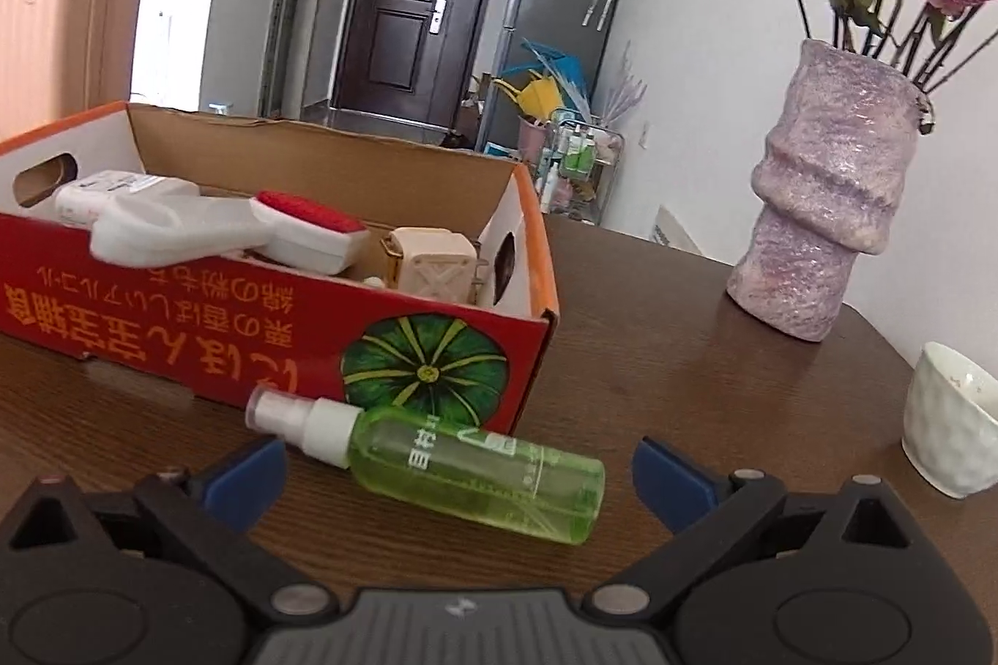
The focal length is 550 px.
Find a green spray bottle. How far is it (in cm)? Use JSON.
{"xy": [499, 481], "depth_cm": 17.2}
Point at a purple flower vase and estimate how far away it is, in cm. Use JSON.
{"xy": [829, 177], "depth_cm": 33.6}
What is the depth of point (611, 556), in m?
0.183
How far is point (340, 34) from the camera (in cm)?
417.9
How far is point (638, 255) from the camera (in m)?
0.483
